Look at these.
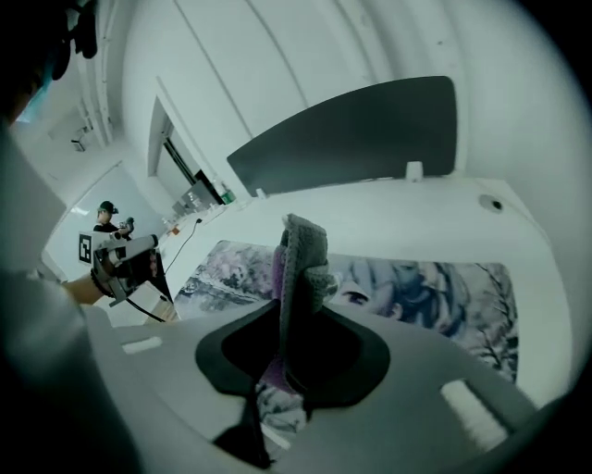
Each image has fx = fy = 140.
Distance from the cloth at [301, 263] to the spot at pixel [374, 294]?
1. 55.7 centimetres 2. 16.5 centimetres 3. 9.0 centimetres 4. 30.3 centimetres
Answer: 2
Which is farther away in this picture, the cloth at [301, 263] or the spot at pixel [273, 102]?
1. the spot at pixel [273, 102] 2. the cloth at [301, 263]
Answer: 1
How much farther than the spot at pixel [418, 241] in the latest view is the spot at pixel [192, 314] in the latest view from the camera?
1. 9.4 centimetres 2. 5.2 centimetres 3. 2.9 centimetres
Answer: 1
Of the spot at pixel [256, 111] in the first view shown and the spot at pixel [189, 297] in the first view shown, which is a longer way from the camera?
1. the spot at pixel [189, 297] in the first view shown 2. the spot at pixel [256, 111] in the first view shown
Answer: 2
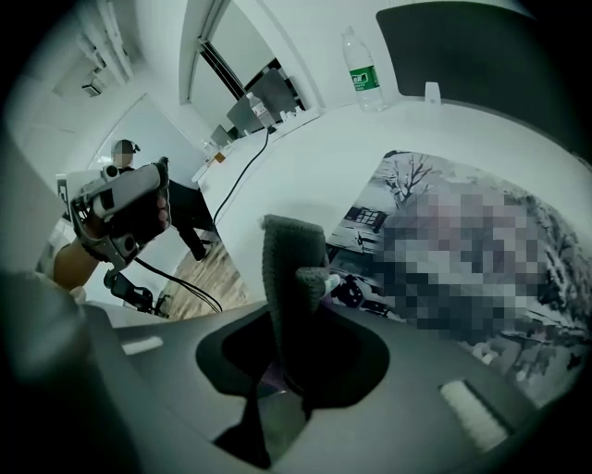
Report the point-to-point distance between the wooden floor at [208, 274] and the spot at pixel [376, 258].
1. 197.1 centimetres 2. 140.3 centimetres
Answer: 1
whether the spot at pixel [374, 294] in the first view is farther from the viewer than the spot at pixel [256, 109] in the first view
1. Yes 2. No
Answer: 2
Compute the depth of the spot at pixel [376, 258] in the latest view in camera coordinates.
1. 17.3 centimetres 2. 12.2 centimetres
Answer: 2
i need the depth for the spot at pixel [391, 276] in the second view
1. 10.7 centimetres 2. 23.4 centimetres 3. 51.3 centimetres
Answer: 1
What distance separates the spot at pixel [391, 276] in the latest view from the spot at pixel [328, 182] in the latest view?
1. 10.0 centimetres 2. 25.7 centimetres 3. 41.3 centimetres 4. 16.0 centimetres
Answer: 4
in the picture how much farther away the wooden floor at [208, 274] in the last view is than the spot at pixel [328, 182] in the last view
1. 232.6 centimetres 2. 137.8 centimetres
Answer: 2
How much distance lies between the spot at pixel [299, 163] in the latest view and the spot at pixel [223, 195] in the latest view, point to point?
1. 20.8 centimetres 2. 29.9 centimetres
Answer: 2
